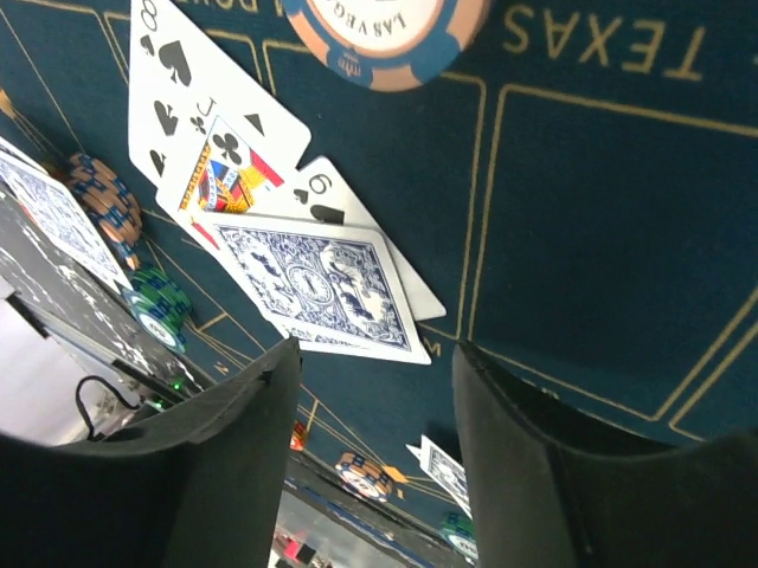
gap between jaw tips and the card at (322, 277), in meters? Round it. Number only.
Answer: 0.04
